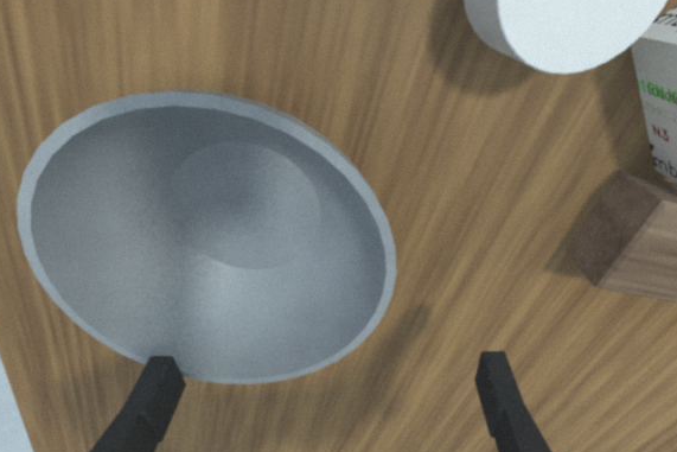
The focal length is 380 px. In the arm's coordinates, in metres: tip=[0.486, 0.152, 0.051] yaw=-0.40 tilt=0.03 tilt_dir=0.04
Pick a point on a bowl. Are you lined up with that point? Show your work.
Bowl: pixel (208, 235)
Going straight down, the gripper lands at: (329, 359)
Offset right in the picture: about -0.046 m
Offset up in the picture: about 0.031 m
Picture right, in the arm's axes = (cos(yaw), sin(yaw)) = (cos(-0.40), sin(-0.40)) = (0.921, -0.389)
Picture up, in the arm's axes = (-sin(yaw), cos(yaw)) = (0.389, 0.921)
Move = offset right * picture right + offset up * picture up = -0.046 * (0.921, -0.389) + 0.031 * (0.389, 0.921) = (-0.030, 0.046) m
Goal = tip + move = (0.486, 0.152) + (-0.030, 0.046) = (0.456, 0.198) m
Distance to move = sqrt((-0.030)^2 + 0.046^2) = 0.055 m
Lined up (within 0.02 m)? 0.055 >= 0.02, so no
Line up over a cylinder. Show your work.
Cylinder: pixel (567, 0)
Going straight down, the gripper lands at: (329, 359)
Offset right in the picture: about 0.060 m
Offset up in the picture: about 0.106 m
Picture right, in the arm's axes = (cos(yaw), sin(yaw)) = (cos(-0.40), sin(-0.40)) = (0.921, -0.389)
Picture up, in the arm's axes = (-sin(yaw), cos(yaw)) = (0.389, 0.921)
Move = offset right * picture right + offset up * picture up = 0.060 * (0.921, -0.389) + 0.106 * (0.389, 0.921) = (0.096, 0.074) m
Goal = tip + move = (0.486, 0.152) + (0.096, 0.074) = (0.582, 0.226) m
Distance to move = sqrt(0.096^2 + 0.074^2) = 0.121 m
Lined up to begin with (within 0.02 m)? 0.121 >= 0.02, so no
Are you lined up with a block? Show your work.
Block: pixel (663, 243)
Going straight down, the gripper lands at: (329, 359)
Offset right in the picture: about 0.115 m
Offset up in the picture: about 0.034 m
Picture right, in the arm's axes = (cos(yaw), sin(yaw)) = (cos(-0.40), sin(-0.40)) = (0.921, -0.389)
Picture up, in the arm's axes = (-sin(yaw), cos(yaw)) = (0.389, 0.921)
Move = offset right * picture right + offset up * picture up = 0.115 * (0.921, -0.389) + 0.034 * (0.389, 0.921) = (0.119, -0.013) m
Goal = tip + move = (0.486, 0.152) + (0.119, -0.013) = (0.605, 0.139) m
Distance to move = sqrt(0.119^2 + (-0.013)^2) = 0.120 m
Lined up (within 0.02 m)? 0.120 >= 0.02, so no
